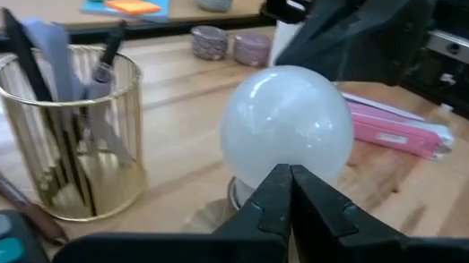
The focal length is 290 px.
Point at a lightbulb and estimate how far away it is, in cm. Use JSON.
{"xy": [288, 121], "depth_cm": 11.9}
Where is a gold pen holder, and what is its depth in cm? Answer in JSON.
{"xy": [78, 134], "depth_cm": 16.5}
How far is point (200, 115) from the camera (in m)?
0.34
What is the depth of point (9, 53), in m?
0.37
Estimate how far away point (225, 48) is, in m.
0.47
